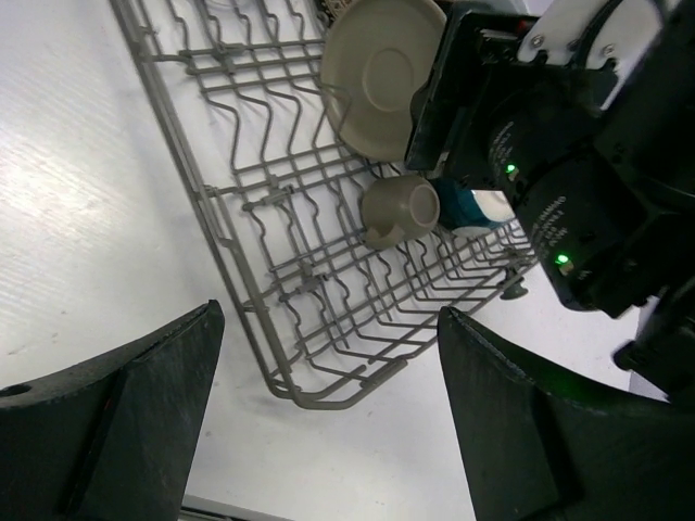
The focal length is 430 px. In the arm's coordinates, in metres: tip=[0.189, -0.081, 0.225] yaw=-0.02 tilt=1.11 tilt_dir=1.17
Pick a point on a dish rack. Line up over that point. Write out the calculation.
Dish rack: pixel (337, 314)
Going straight down, the gripper lands at: (169, 307)
Error right in the image ≈ 0.152 m
Error up in the image ≈ -0.004 m
Image right, in the arm's axes = (cos(yaw), sin(yaw)) = (cos(-0.02), sin(-0.02)) = (1.000, -0.020)
Image up, in the arm's axes = (-sin(yaw), cos(yaw)) = (0.020, 1.000)
Move = error right × image right + error up × image up = 0.152 × (1.000, -0.020) + (-0.004) × (0.020, 1.000) = (0.152, -0.007) m
Target = tip + move = (0.189, -0.081) + (0.152, -0.007) = (0.341, -0.088) m
Length of the move = √(0.152² + (-0.007)²) = 0.152 m
Already lined up (within 0.02 m)? 0.152 ≥ 0.02, so no
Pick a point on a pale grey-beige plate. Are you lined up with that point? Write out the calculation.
Pale grey-beige plate: pixel (382, 43)
Going straight down, the gripper lands at: (169, 307)
Error right in the image ≈ 0.145 m
Error up in the image ≈ 0.232 m
Image right, in the arm's axes = (cos(yaw), sin(yaw)) = (cos(-0.02), sin(-0.02)) = (1.000, -0.020)
Image up, in the arm's axes = (-sin(yaw), cos(yaw)) = (0.020, 1.000)
Move = error right × image right + error up × image up = 0.145 × (1.000, -0.020) + 0.232 × (0.020, 1.000) = (0.150, 0.229) m
Target = tip + move = (0.189, -0.081) + (0.150, 0.229) = (0.339, 0.148) m
Length of the move = √(0.150² + 0.229²) = 0.274 m
Lined up (within 0.02 m)? 0.274 ≥ 0.02, so no
